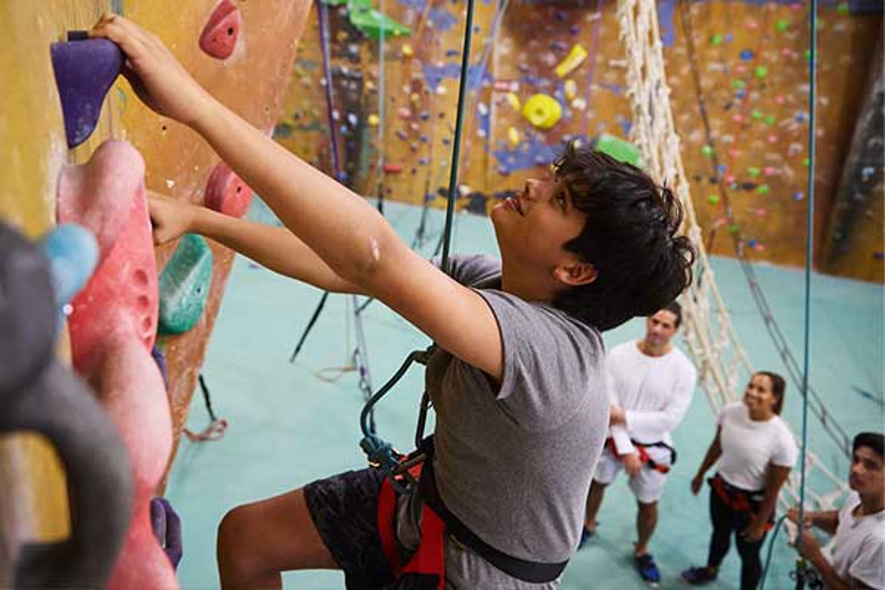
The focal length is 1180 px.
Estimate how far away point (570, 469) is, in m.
2.75
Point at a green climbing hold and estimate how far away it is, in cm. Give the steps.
Pixel: (185, 285)
Edges: (173, 332), (198, 236)
Apparent size = √((198 − 173)² + (332 − 236)²) = 99 px
Physical size ≈ 22.7 cm
Distance from the camera = focal length × physical size / apparent size = 1180 × 22.7 / 99 = 270.6 cm
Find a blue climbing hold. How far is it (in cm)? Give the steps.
Pixel: (70, 260)
Edges: (59, 323), (73, 223)
Apparent size = √((73 − 59)² + (323 − 223)²) = 101 px
Physical size ≈ 13.2 cm
Distance from the camera = focal length × physical size / apparent size = 1180 × 13.2 / 101 = 154.2 cm
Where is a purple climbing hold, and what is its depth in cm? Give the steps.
Pixel: (84, 81)
Edges: (75, 146), (89, 39)
Apparent size = √((89 − 75)² + (146 − 39)²) = 108 px
Physical size ≈ 18.1 cm
Distance from the camera = focal length × physical size / apparent size = 1180 × 18.1 / 108 = 197.8 cm
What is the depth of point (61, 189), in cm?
189.7
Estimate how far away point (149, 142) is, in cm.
259.3
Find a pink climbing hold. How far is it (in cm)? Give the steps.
Pixel: (120, 248)
Edges: (87, 372), (108, 142)
Apparent size = √((108 − 87)² + (372 − 142)²) = 231 px
Physical size ≈ 37.6 cm
Distance from the camera = focal length × physical size / apparent size = 1180 × 37.6 / 231 = 192.1 cm
